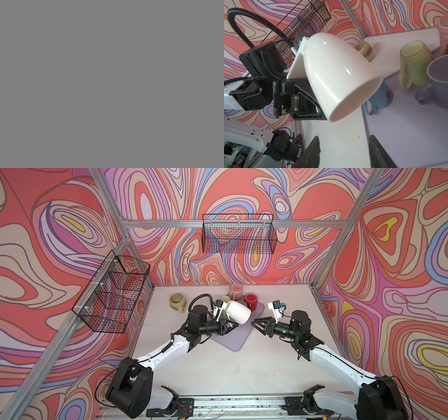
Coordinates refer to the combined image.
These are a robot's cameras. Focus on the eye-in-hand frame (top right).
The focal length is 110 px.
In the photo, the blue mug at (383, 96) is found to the right of the gripper.
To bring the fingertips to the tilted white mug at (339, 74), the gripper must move 2 millimeters to the left, 41 millimeters up and 42 millimeters forward.
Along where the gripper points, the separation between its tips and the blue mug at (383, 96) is 209 millimeters.
